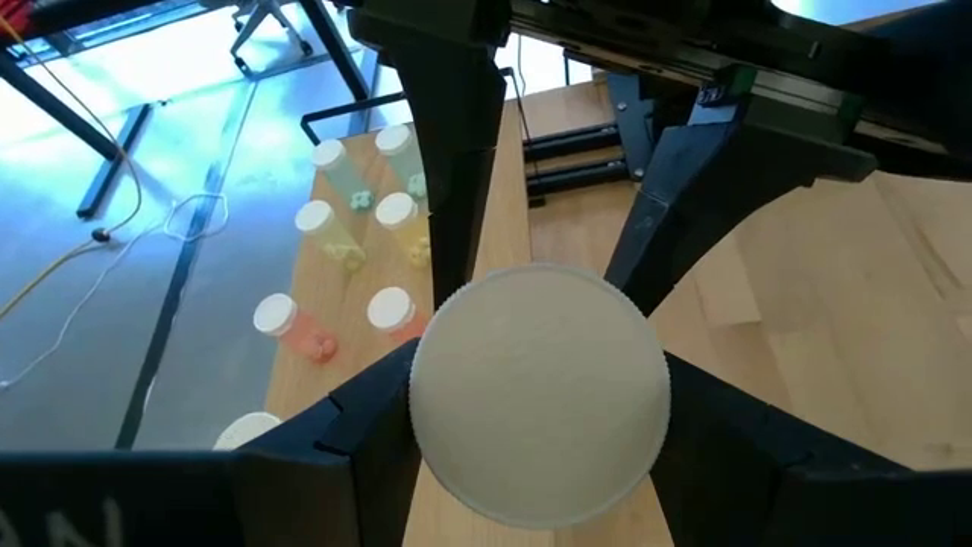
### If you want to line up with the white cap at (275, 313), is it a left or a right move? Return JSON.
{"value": "left"}

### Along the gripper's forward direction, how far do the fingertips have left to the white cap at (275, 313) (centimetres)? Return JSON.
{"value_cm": 18.6}

